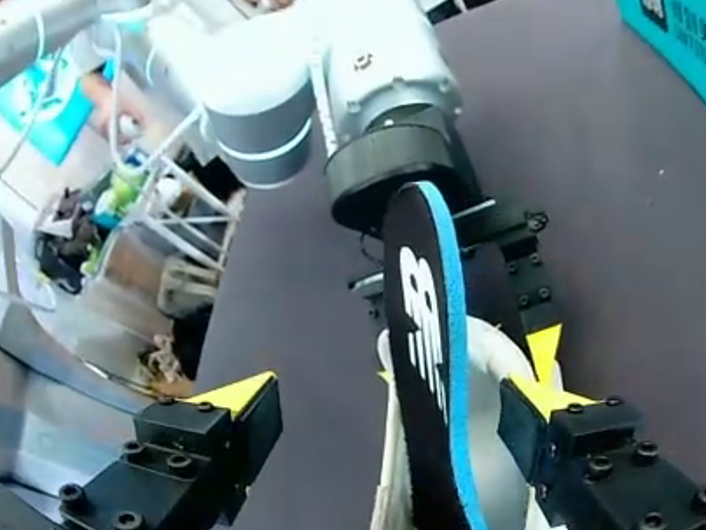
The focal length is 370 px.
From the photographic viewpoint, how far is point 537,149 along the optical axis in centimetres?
29.9

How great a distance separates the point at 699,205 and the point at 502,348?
20.3 centimetres

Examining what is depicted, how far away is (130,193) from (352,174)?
1938 millimetres

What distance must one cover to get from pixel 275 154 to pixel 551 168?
252 mm

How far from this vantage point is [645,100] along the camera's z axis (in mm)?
240

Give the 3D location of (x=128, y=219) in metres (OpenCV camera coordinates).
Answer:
(-1.199, -0.220, 1.683)

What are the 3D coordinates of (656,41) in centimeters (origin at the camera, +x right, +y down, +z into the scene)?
(31.6, -23.7, 23.4)

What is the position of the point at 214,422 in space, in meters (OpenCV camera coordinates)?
(-0.036, 0.040, 0.082)

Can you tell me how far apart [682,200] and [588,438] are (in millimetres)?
245

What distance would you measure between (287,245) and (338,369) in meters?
0.201

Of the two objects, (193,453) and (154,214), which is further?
(154,214)

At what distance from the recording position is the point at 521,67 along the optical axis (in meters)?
0.368

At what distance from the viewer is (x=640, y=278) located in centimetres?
19.3

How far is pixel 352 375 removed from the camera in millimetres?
308

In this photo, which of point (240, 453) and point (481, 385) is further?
point (481, 385)

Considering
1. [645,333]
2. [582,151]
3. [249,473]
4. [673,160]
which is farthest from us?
[582,151]

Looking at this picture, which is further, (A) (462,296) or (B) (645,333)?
(B) (645,333)

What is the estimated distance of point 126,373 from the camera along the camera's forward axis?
208.0 centimetres

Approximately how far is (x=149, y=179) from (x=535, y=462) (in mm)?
2115

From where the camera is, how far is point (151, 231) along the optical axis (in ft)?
5.979

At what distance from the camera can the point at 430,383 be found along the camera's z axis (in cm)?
12.1

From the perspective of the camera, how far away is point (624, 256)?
207 millimetres

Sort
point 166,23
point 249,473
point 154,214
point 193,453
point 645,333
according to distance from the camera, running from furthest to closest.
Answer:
point 154,214 > point 166,23 > point 645,333 > point 249,473 > point 193,453
